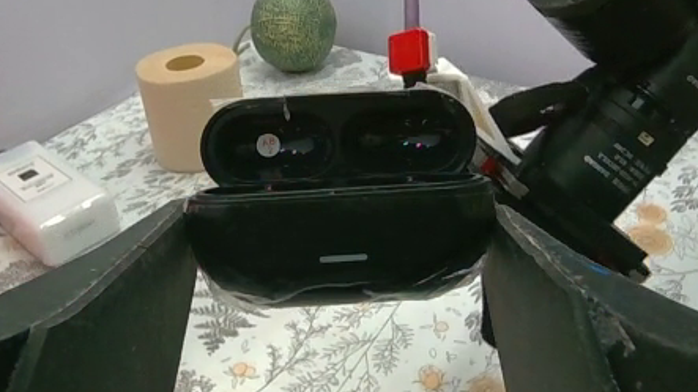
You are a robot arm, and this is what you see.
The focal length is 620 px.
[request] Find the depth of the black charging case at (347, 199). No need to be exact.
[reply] Looks like 0.13 m.
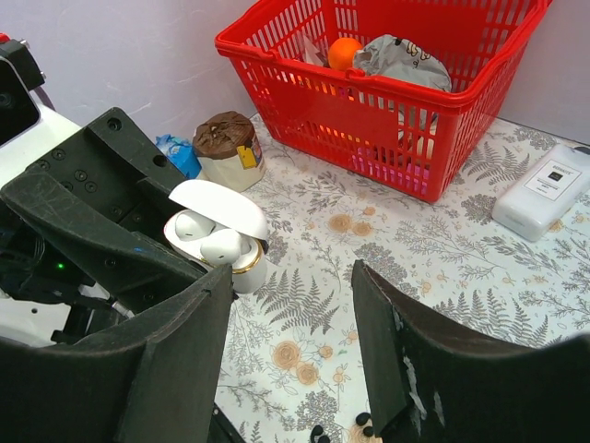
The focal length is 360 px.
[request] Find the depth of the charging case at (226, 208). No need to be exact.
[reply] Looks like 0.16 m.
